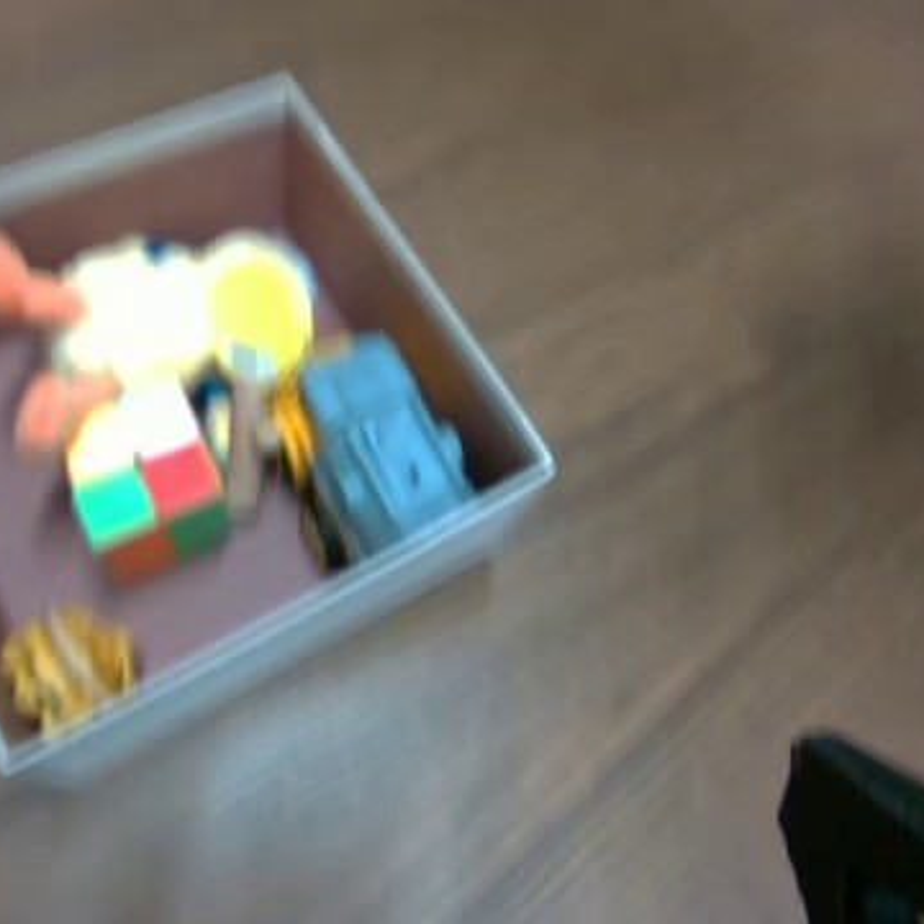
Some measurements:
**Question:** Still short of the container at (327, 612) after the jaws advance 0.07 metres straight ahead? Return a boolean.
**Answer:** True

**Question:** Is the container at (327, 612) further left than the gripper is? Return a boolean.
**Answer:** True

